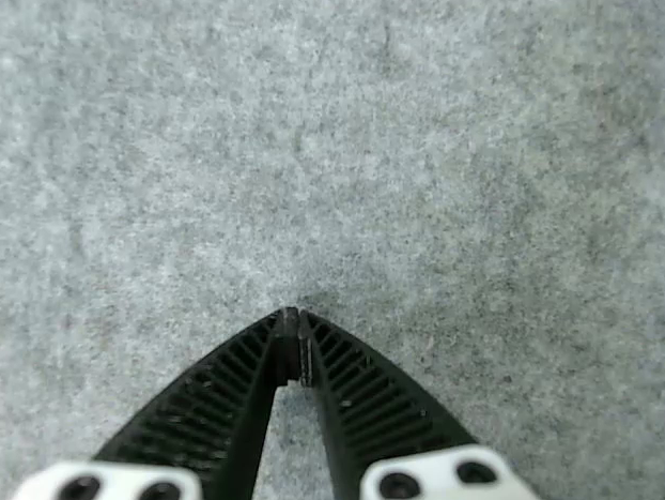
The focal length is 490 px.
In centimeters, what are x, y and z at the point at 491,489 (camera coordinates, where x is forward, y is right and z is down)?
(7.2, 2.3, 3.5)

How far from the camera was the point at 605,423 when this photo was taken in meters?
0.14

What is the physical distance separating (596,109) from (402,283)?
7.3 cm

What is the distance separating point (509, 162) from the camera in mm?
143

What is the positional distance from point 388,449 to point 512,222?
0.08m

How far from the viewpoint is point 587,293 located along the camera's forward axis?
5.50 inches

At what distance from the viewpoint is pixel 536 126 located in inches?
5.57

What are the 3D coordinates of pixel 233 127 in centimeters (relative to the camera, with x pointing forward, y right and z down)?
(15.6, -3.2, -3.9)

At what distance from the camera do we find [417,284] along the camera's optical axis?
0.481 feet

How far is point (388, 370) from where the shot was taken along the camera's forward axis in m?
0.10

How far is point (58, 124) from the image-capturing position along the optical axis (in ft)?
0.54

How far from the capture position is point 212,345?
0.16m

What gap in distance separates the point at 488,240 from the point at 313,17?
87 millimetres

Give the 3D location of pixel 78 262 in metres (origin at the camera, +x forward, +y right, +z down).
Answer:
(0.162, -0.086, 0.004)

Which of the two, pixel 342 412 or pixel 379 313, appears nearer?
pixel 342 412

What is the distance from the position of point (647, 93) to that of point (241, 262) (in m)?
0.13

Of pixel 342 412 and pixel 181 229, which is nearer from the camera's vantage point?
pixel 342 412

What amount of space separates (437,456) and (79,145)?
0.491 feet

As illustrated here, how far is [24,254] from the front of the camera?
16.4cm

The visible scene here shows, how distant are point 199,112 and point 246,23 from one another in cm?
3.2

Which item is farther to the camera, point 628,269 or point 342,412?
point 628,269
